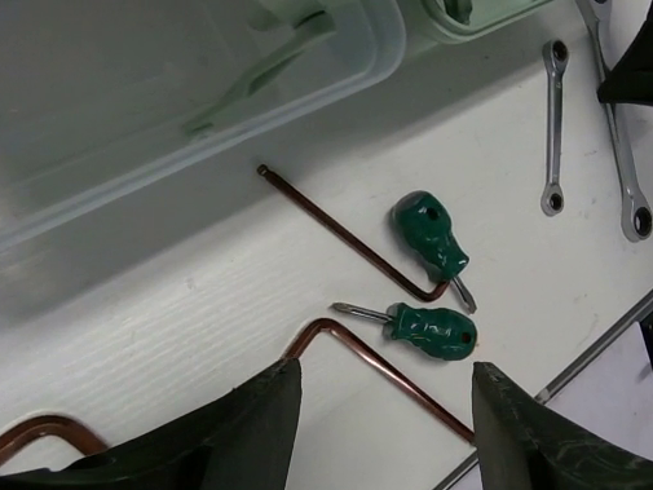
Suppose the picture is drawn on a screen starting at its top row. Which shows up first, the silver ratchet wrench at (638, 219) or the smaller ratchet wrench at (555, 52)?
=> the smaller ratchet wrench
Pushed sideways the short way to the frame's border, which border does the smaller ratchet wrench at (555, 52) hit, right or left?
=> right
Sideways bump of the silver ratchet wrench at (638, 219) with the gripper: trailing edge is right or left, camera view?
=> left
